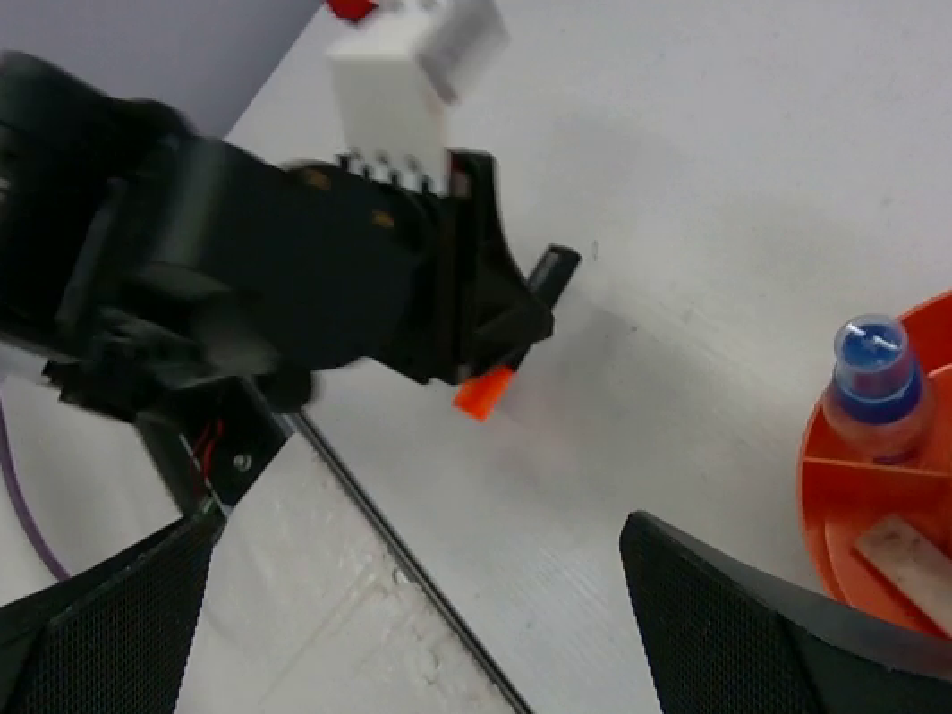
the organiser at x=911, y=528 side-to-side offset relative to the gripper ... 0.18 meters right
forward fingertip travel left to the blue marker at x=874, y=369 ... 0.05 meters
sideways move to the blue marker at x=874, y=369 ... 0.13 meters right
